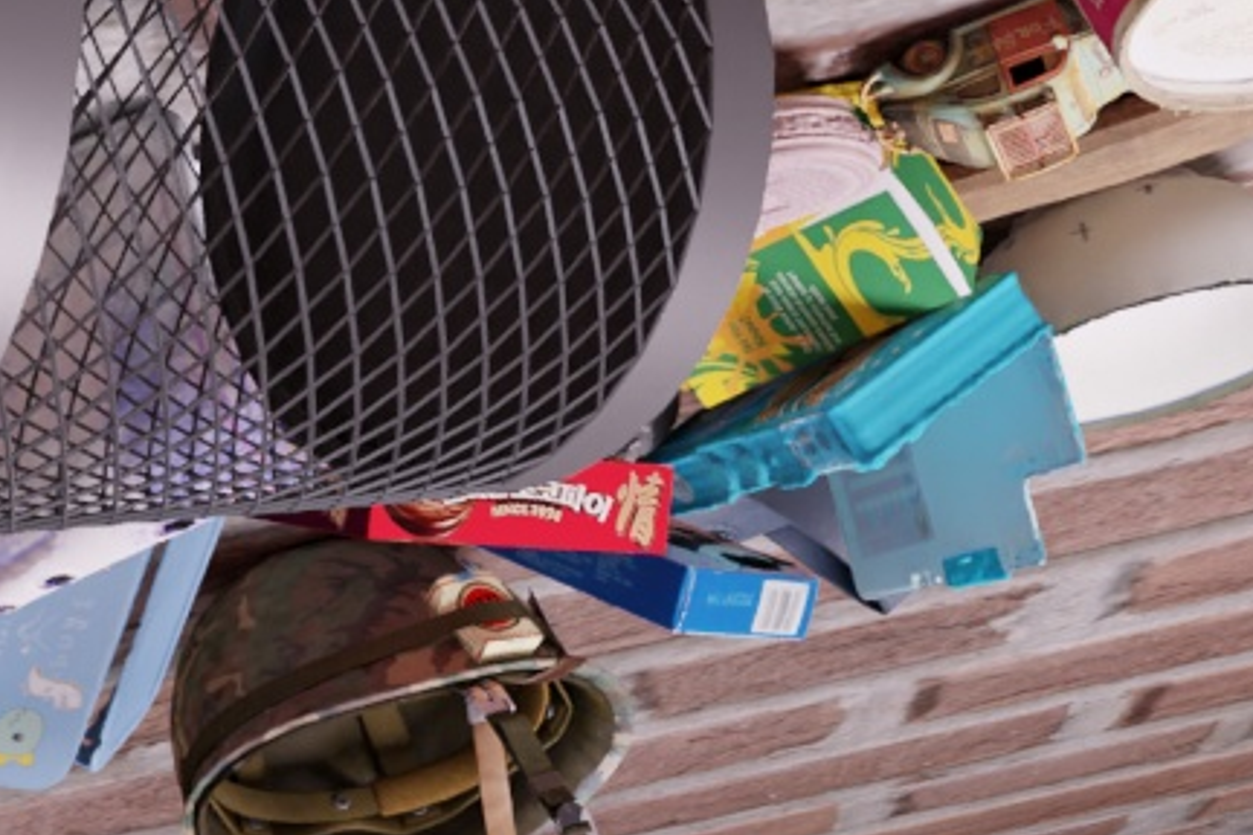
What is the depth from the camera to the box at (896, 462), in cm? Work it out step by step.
Opposite edges: (677, 522), (1055, 340)
True size parallel to the image plane ≈ 16.7 cm
Size in the image = sqrt((1055 - 677)^2 + (522 - 340)^2) = 420 px
Focal length ≈ 2660 px
Distance from the camera = focal length * true size / size in the image = 2660 * 16.7 / 420 = 105.8 cm
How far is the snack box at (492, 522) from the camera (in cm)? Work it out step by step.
Opposite edges: (270, 520), (672, 517)
True size parallel to the image plane ≈ 16.3 cm
Size in the image = sqrt((672 - 270)^2 + (520 - 517)^2) = 402 px
Distance from the camera = focal length * true size / size in the image = 2660 * 16.3 / 402 = 107.9 cm
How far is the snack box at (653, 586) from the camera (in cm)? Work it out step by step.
Opposite edges: (489, 551), (810, 573)
True size parallel to the image plane ≈ 14.5 cm
Size in the image = sqrt((810 - 489)^2 + (573 - 551)^2) = 322 px
Distance from the camera = focal length * true size / size in the image = 2660 * 14.5 / 322 = 119.8 cm
